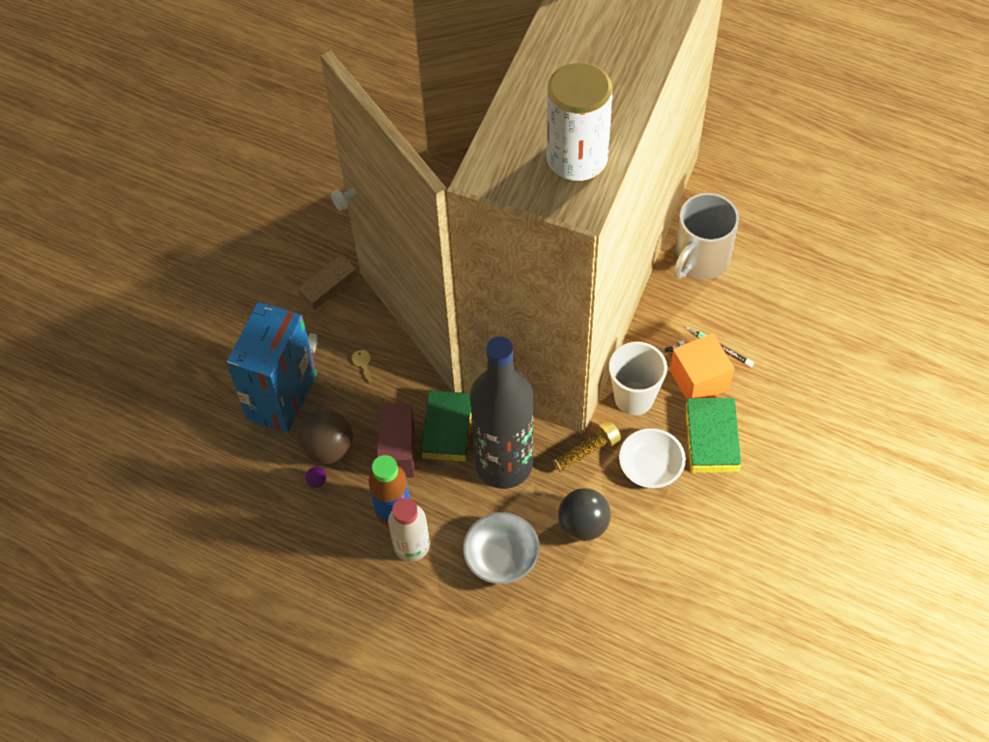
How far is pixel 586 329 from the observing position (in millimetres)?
1745

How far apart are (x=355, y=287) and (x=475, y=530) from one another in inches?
16.31

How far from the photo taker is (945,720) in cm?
178.4

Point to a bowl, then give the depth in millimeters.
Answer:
(501, 548), 1899 millimeters

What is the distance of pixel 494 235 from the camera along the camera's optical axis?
64.86 inches

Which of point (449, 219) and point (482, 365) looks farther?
point (482, 365)

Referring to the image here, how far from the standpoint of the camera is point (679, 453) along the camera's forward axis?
1945mm

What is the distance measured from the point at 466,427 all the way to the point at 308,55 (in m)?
0.70

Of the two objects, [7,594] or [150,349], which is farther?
[150,349]

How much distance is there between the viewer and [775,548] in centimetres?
189.5

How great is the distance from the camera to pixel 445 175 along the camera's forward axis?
2188 mm

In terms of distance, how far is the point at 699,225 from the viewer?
2.11 meters

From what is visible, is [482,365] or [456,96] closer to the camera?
[482,365]

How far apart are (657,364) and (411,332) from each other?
33.6 cm

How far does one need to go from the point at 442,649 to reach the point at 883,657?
1.761 feet

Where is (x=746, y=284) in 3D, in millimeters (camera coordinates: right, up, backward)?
(350, 120, -2086)

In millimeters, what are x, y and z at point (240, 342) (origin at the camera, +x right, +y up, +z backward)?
(-319, 36, -1878)

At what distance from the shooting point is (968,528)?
1902 mm

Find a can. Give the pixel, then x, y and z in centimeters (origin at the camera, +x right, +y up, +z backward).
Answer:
[578, 121], at (8.5, 25.3, -151.8)
